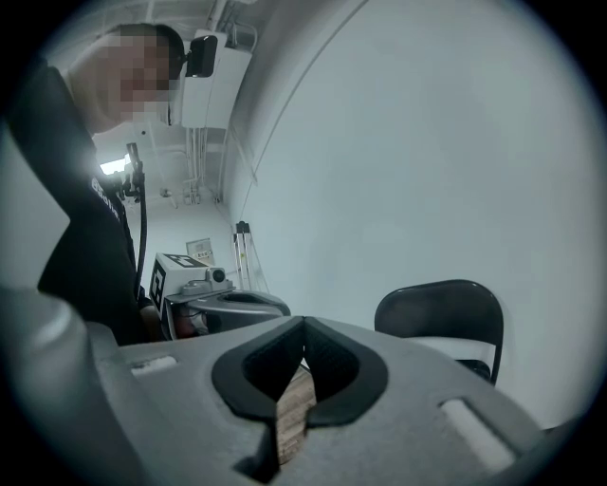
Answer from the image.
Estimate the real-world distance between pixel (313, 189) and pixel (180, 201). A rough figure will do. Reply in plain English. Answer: Approximately 10 ft.
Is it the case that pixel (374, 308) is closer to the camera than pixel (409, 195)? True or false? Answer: false
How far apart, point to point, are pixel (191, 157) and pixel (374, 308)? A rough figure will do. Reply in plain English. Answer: That's roughly 10 ft.
